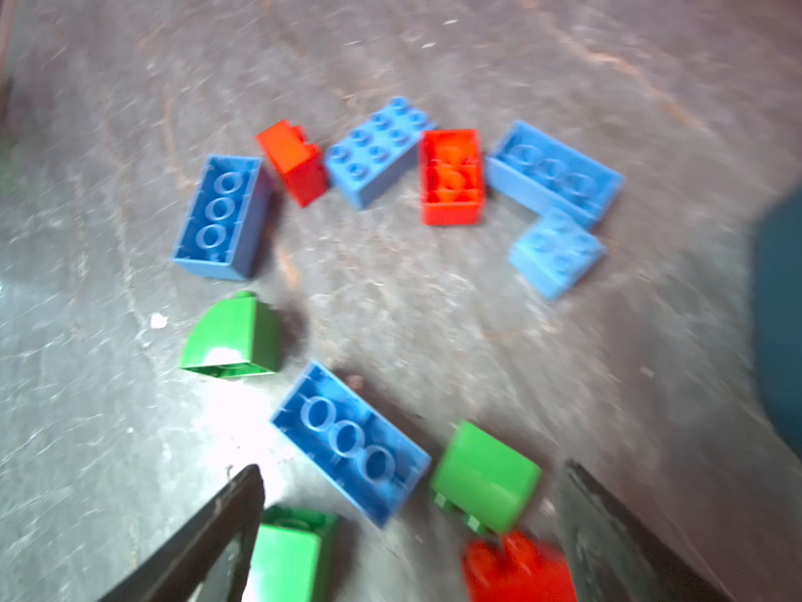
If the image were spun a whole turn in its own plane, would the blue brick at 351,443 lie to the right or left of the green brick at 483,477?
left
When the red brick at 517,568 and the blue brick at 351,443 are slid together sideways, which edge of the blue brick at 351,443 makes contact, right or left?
right
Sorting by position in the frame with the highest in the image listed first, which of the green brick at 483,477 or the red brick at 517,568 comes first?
the green brick
